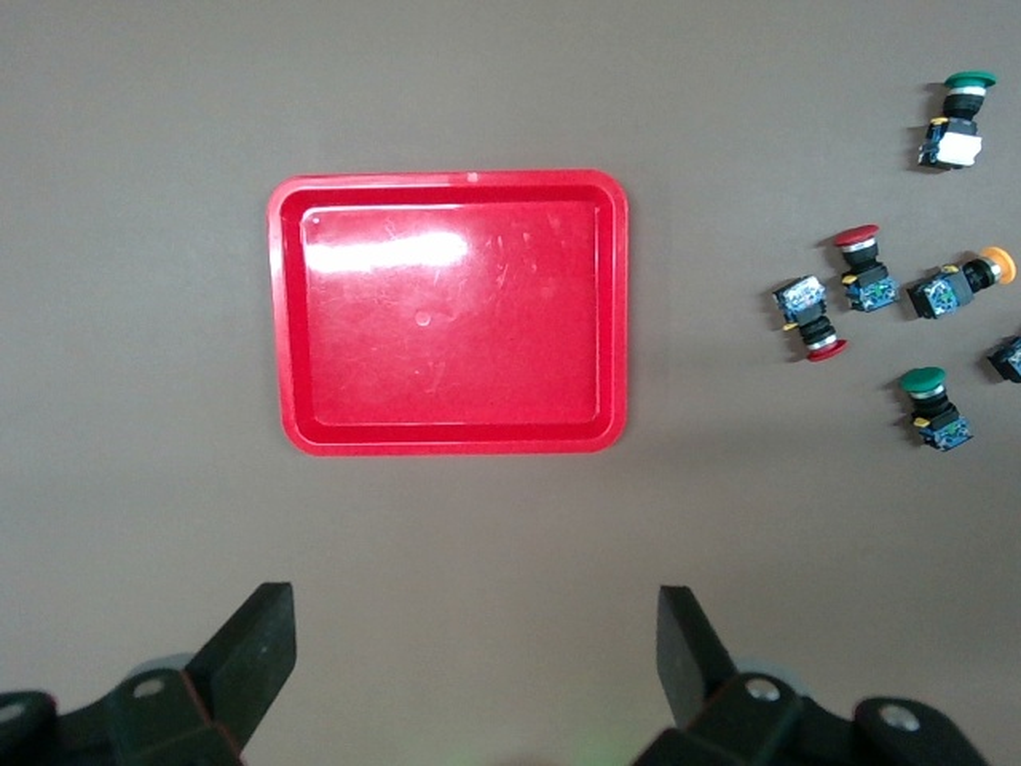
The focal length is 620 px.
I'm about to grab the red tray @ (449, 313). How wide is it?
33.4cm

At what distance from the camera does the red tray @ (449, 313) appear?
60.8cm

